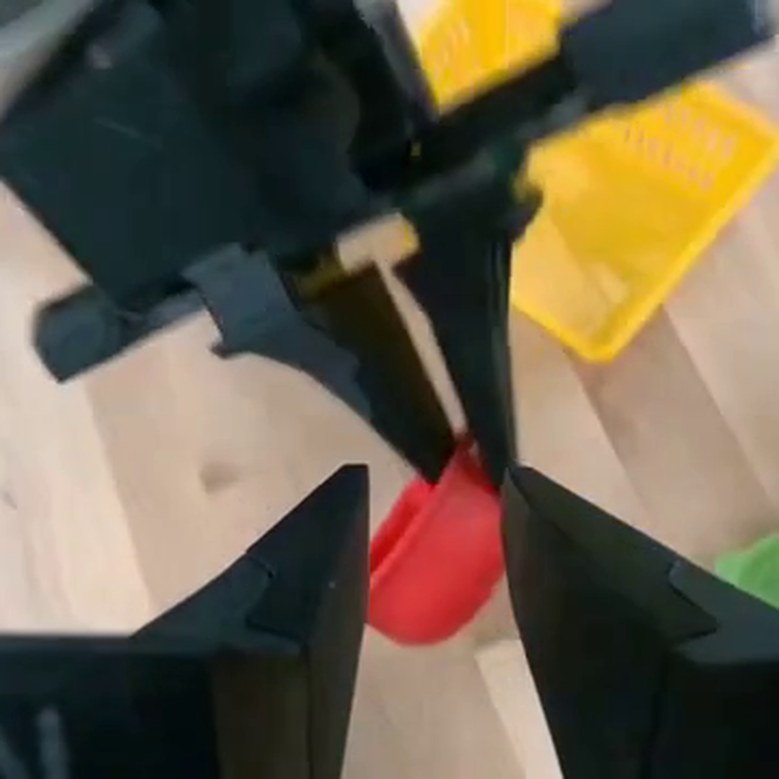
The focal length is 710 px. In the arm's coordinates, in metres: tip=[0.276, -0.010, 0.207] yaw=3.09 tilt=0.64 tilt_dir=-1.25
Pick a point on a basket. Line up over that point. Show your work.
Basket: pixel (652, 174)
Going straight down, the gripper lands at: (522, 536)
Gap right in the image ≈ 0.067 m
Gap up in the image ≈ 0.163 m
Image right, in the arm's axes = (cos(yaw), sin(yaw)) = (cos(3.09), sin(3.09)) = (-0.999, 0.052)
Image up, in the arm's axes = (-sin(yaw), cos(yaw)) = (-0.052, -0.999)
Move = gap right * image right + gap up * image up = 0.067 * (-0.999, 0.052) + 0.163 * (-0.052, -0.999) = (-0.075, -0.159) m
Target = tip + move = (0.276, -0.010) + (-0.075, -0.159) = (0.201, -0.169) m
Distance to move = sqrt((-0.075)^2 + (-0.159)^2) = 0.176 m
Lined up to begin with (within 0.02 m)? 0.176 >= 0.02, so no
